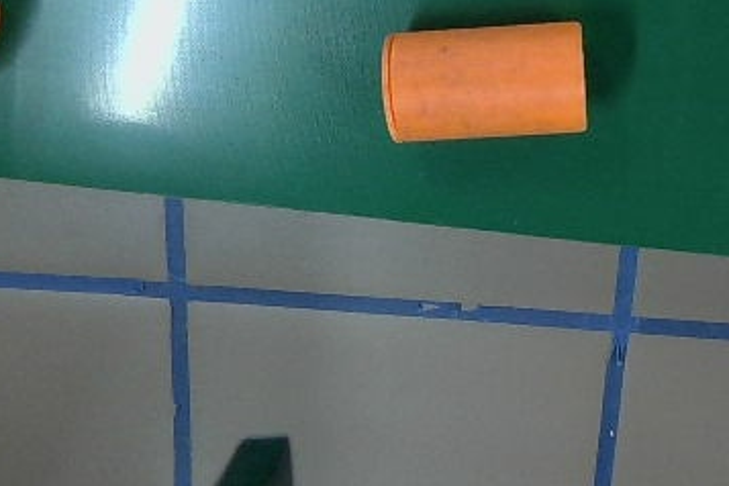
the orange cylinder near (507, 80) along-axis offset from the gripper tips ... 22.2 cm
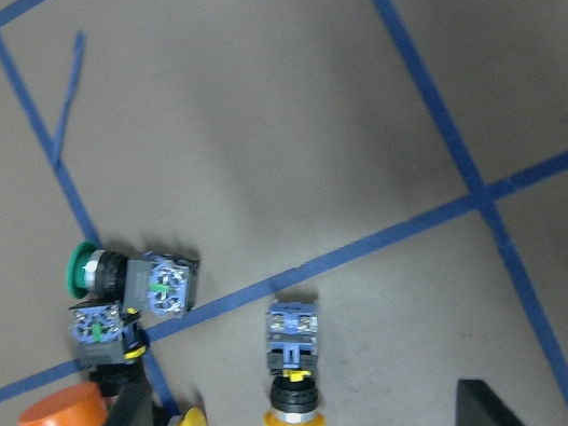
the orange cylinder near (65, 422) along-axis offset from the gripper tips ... 11.1 cm
